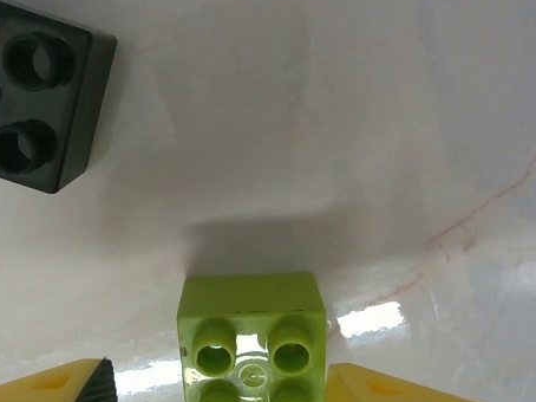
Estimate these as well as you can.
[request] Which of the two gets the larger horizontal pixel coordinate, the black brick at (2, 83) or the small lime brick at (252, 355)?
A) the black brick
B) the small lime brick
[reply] B) the small lime brick
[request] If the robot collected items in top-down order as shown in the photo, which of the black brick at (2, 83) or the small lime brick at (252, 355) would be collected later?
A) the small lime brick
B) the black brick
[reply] A) the small lime brick
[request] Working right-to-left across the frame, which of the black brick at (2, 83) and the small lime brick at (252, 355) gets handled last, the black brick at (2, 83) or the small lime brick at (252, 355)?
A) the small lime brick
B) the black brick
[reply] B) the black brick
